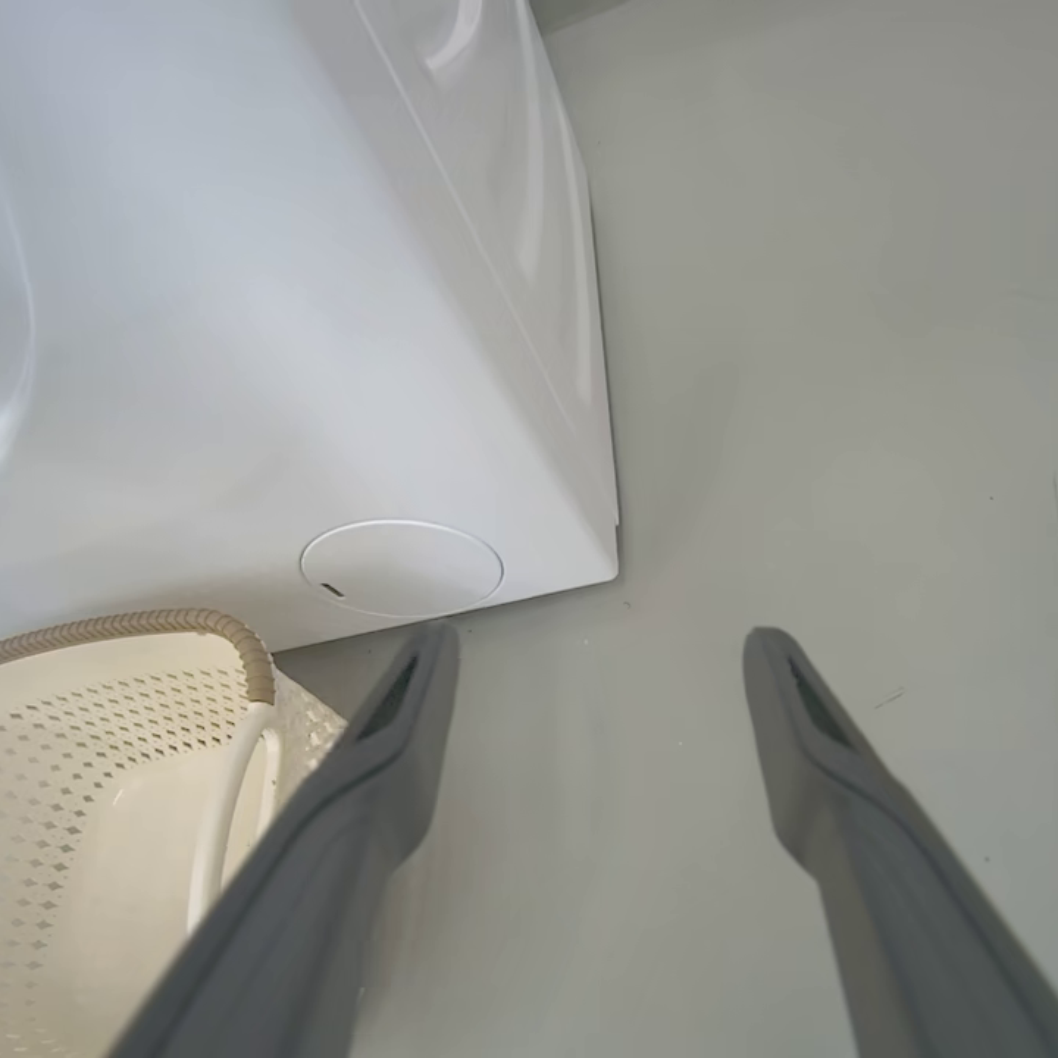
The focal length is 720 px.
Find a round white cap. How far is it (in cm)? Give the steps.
Position in the image: (398, 565)
Endpoints: (301, 570), (503, 570)
Span in pixels = 503 - 301 = 202 px
Real span ≈ 10.8 cm
Distance = focal length * real span / span in pixels = 720 * 10.8 / 202 = 38.5 cm
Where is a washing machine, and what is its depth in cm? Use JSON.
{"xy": [197, 294], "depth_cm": 23.0}
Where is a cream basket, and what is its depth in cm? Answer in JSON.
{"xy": [21, 839], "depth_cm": 44.3}
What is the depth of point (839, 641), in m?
0.367
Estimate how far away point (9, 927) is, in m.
0.425
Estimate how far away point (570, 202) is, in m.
0.495
